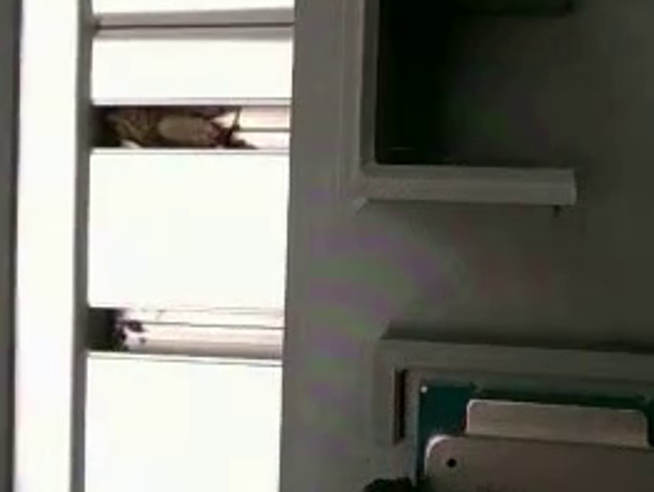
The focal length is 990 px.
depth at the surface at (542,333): 6.5in
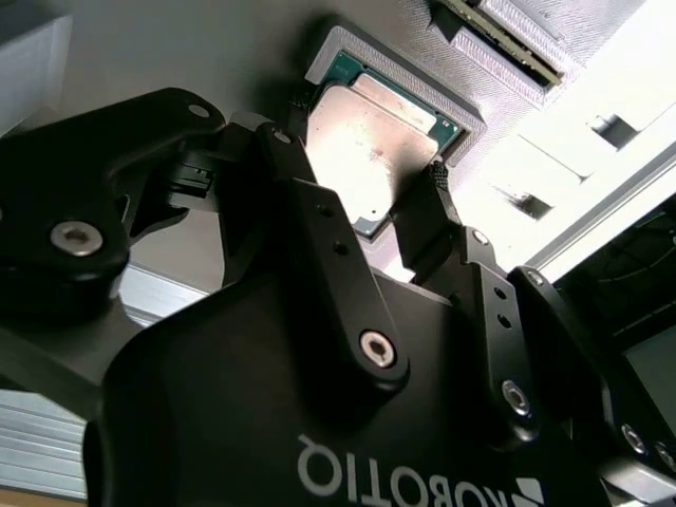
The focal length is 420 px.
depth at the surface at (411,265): 5.7in
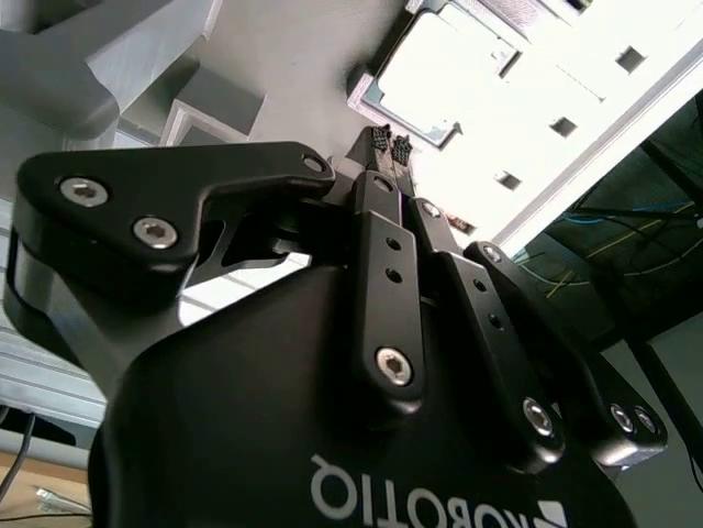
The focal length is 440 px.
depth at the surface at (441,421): 3.0in
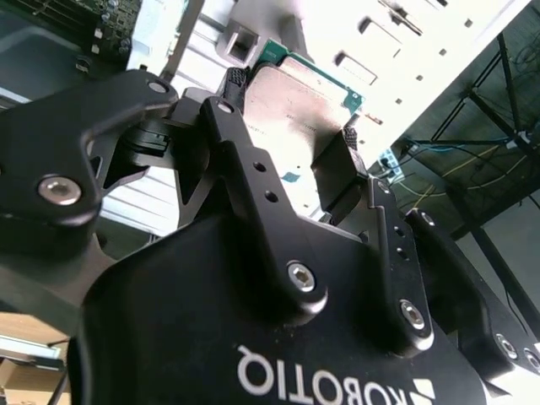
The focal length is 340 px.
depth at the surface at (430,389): 2.9in
